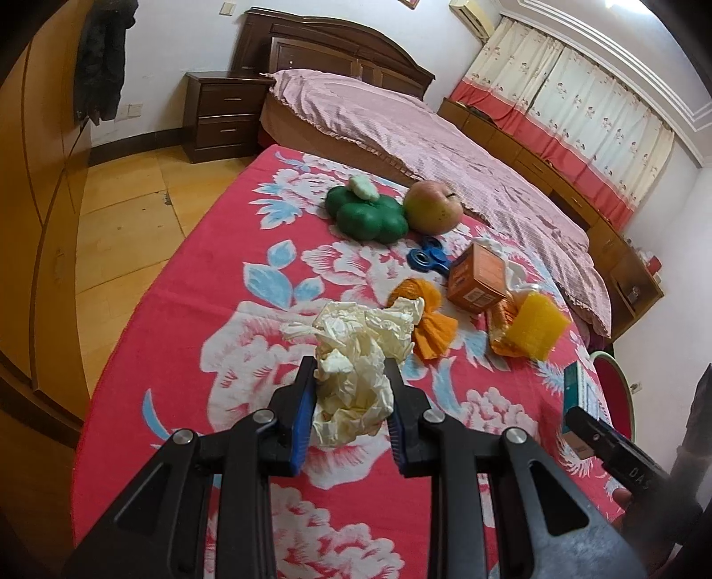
<question>Find which of pixel column 163, row 314 and pixel column 379, row 157 lies farther from the camera.
(A) pixel column 379, row 157 (B) pixel column 163, row 314</question>
<answer>(A)</answer>
<question>So how far away from us is pixel column 143, row 414 in this picture?
(A) 72.0 cm (B) 38.3 cm (C) 10.8 cm (D) 20.4 cm</question>
<answer>(C)</answer>
<question>Estimate depth: pixel column 560, row 397.
(A) 38.0 cm (B) 23.0 cm</question>
<answer>(B)</answer>
